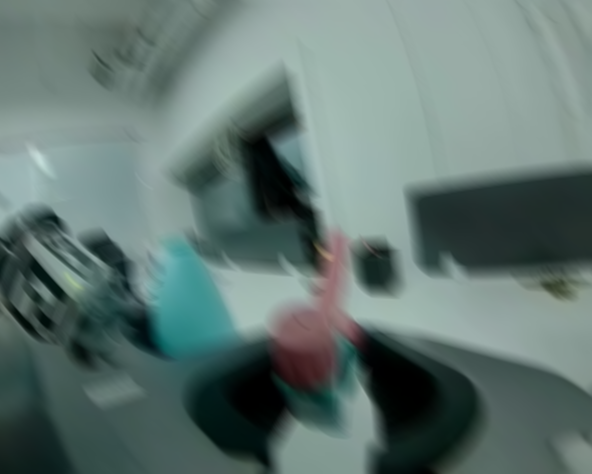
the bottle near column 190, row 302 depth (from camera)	15.9 cm
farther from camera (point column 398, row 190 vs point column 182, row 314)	point column 398, row 190
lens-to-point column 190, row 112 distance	159.8 cm
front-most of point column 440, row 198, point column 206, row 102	point column 440, row 198
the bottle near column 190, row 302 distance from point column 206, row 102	179.4 cm
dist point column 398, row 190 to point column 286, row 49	97.1 cm
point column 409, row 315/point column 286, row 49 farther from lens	point column 286, row 49
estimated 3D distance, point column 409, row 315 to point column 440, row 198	29.0 cm
